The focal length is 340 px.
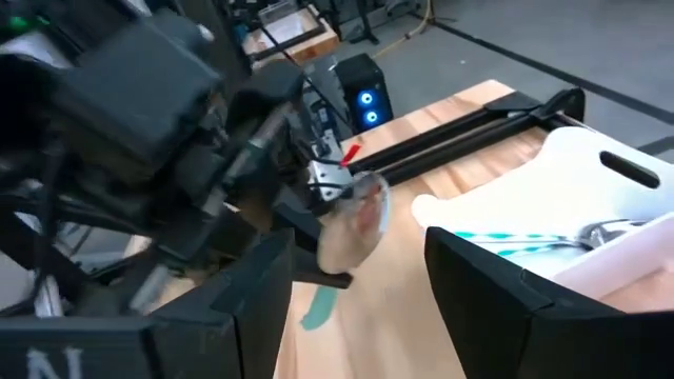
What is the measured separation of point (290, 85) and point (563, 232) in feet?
1.022

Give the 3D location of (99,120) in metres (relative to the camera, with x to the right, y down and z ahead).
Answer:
(-0.078, -0.022, 0.112)

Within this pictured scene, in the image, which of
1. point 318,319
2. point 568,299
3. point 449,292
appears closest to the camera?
point 568,299

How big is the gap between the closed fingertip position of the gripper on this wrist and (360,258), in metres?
0.067

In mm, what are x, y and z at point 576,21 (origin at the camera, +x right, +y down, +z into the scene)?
(1800, -1236, 2527)

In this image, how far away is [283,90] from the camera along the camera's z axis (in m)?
0.194

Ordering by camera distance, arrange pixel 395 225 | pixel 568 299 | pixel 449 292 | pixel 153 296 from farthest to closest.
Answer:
pixel 395 225 → pixel 153 296 → pixel 449 292 → pixel 568 299

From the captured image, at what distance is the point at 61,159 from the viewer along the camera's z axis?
0.147 meters

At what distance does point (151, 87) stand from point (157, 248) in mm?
67

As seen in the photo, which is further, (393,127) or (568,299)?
(393,127)

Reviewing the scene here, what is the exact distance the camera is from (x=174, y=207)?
6.13 inches

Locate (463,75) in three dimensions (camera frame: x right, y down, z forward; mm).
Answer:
(953, -832, 2532)

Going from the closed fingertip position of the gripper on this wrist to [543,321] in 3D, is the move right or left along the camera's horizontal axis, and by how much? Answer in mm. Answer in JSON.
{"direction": "right", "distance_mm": 25}

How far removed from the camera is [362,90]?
1825 mm

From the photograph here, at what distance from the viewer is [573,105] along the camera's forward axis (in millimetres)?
475

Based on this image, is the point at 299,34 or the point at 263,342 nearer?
the point at 263,342

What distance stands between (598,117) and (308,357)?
196.6cm

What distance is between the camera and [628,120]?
1.602 meters

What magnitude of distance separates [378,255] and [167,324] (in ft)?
1.293

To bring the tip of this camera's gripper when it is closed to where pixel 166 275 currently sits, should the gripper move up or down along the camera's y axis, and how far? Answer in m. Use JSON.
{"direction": "down", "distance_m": 0.020}

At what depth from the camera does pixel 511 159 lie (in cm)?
46.0

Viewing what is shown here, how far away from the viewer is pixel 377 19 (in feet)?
14.041

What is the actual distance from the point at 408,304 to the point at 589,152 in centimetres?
23.8

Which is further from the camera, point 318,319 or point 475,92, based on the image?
point 475,92

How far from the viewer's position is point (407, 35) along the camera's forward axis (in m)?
3.581

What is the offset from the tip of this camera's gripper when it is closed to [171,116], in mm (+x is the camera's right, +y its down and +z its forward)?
(-69, -44, 12)

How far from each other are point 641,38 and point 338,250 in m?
2.819
